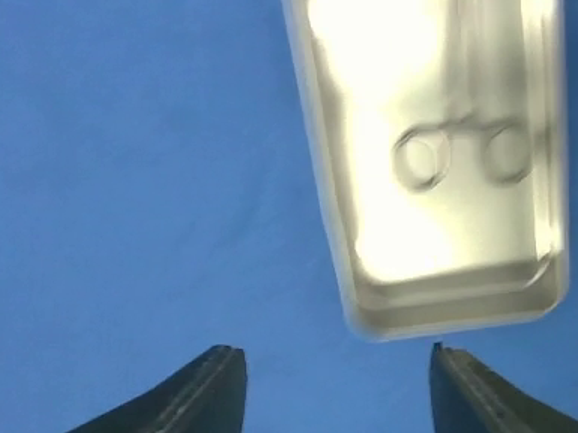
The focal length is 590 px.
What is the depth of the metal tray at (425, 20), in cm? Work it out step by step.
Real span ≈ 10.3 cm
Edges: (308, 129), (565, 120)
Span in the image = sqrt((565 - 308)^2 + (129 - 120)^2) = 257 px
Distance from the camera = focal length * real span / span in the image = 590 * 10.3 / 257 = 23.6 cm
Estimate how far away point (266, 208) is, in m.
0.259
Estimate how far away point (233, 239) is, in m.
0.266
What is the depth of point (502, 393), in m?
0.105
